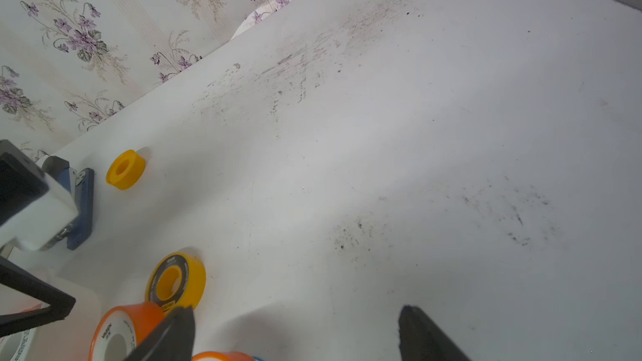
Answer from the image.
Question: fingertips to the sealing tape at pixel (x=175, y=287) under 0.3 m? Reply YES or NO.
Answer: YES.

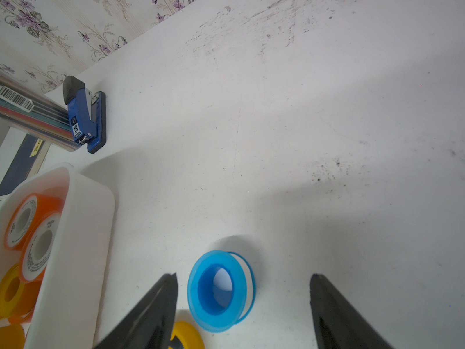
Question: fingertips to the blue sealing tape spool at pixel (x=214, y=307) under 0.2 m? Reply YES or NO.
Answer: YES.

